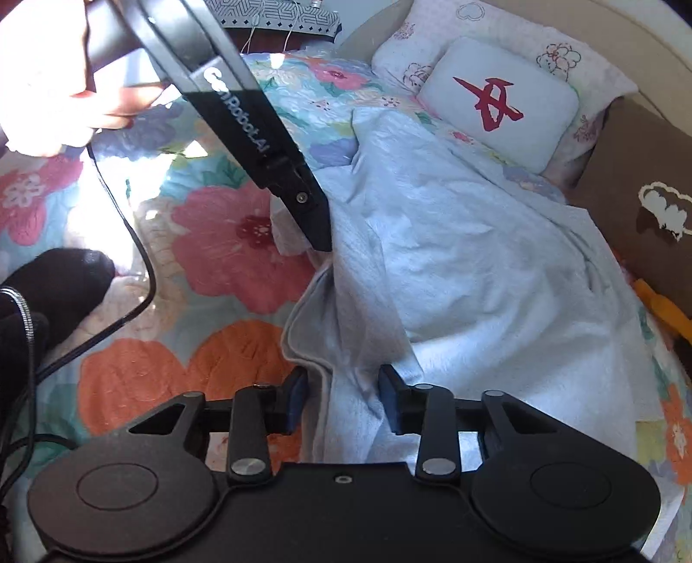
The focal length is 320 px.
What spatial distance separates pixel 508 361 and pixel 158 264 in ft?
0.888

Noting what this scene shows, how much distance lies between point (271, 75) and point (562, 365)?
62.1 centimetres

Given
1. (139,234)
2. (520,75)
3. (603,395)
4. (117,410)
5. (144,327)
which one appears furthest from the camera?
(520,75)

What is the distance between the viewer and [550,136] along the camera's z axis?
479 millimetres

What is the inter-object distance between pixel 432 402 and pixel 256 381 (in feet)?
0.362

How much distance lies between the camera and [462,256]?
294 mm

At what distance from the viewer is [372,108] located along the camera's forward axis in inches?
18.47

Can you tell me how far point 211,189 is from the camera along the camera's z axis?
0.260 meters

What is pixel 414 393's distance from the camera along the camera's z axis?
97 millimetres

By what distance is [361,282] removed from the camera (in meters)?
0.139

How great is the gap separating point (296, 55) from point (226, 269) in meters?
0.823

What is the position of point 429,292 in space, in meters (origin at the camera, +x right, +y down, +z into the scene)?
(0.068, -0.007, 0.248)

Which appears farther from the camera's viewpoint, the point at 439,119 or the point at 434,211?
the point at 439,119

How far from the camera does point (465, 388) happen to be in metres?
0.198

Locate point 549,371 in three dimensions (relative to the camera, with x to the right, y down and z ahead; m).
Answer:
(0.179, 0.061, 0.233)

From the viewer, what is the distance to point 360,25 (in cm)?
85.0

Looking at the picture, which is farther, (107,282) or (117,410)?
(107,282)

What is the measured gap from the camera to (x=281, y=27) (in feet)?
2.979

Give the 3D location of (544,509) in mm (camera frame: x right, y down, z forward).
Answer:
(35, 36, 39)

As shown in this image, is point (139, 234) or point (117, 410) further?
point (139, 234)

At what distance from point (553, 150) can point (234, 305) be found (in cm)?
66.1

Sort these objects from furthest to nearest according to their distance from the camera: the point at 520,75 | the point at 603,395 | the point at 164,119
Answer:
the point at 520,75 → the point at 164,119 → the point at 603,395

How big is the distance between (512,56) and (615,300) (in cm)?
53.2
